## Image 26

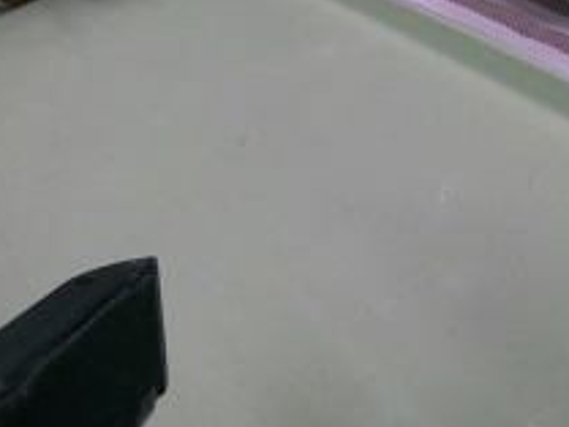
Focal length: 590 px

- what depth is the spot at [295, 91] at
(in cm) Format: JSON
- {"estimate_cm": 23.6}
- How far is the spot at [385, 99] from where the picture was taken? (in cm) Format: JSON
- {"estimate_cm": 21.9}
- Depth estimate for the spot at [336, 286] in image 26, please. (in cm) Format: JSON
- {"estimate_cm": 16.8}
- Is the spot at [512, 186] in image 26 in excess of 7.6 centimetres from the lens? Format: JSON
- {"estimate": true}
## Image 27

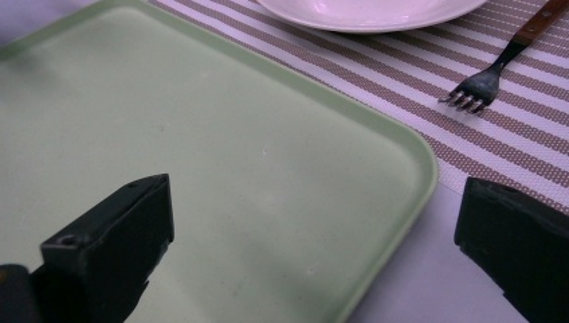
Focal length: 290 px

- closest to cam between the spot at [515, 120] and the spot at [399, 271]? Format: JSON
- {"estimate": "spot at [399, 271]"}
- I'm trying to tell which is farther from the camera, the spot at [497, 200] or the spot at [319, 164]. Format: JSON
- {"estimate": "spot at [319, 164]"}
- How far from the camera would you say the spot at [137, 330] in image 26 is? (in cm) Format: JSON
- {"estimate_cm": 8.1}
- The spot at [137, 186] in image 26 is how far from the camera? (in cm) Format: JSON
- {"estimate_cm": 21.9}
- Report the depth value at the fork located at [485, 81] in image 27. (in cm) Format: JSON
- {"estimate_cm": 19.7}
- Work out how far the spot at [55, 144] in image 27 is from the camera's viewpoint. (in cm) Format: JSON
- {"estimate_cm": 21.1}
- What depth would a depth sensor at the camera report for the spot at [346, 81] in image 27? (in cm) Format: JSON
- {"estimate_cm": 21.7}
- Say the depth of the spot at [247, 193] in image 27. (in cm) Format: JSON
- {"estimate_cm": 16.9}
